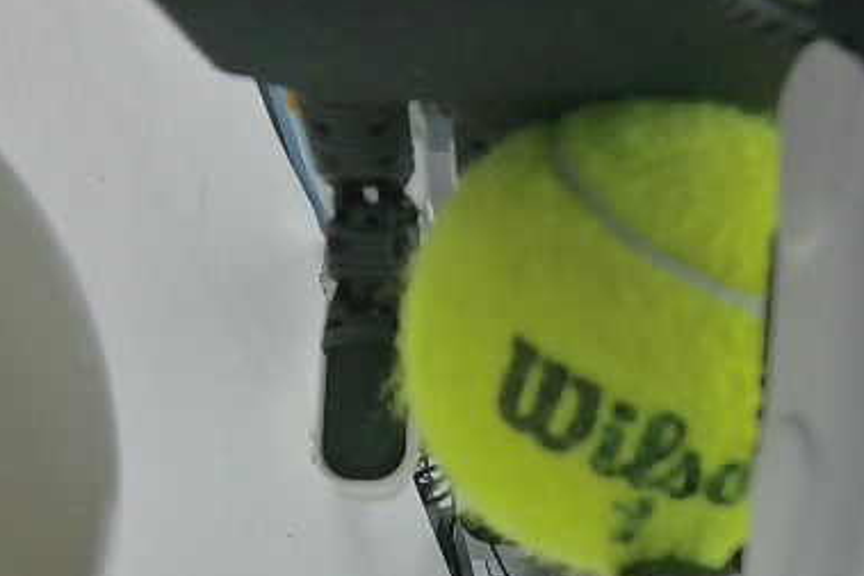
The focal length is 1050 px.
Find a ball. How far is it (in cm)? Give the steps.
Pixel: (598, 335)
Edges: (565, 571), (599, 105)
Apparent size = √((599 - 565)² + (571 - 105)²) = 467 px
True size ≈ 4.9 cm
Depth = focal length · true size / apparent size = 1050 · 4.9 / 467 = 11.0 cm
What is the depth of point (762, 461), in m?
0.081
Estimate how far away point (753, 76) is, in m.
0.099
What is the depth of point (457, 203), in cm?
11.4
